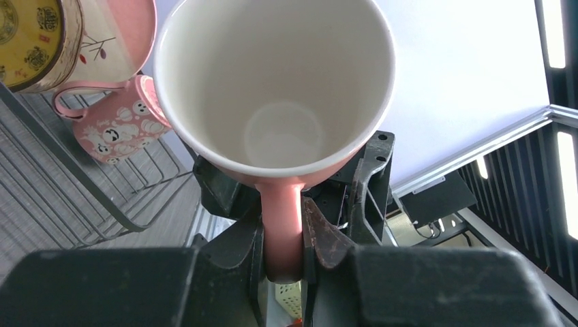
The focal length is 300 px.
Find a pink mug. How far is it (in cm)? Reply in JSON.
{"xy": [117, 125], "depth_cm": 38.8}
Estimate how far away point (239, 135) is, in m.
0.153
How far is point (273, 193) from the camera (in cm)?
10.4
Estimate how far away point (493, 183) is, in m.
2.970
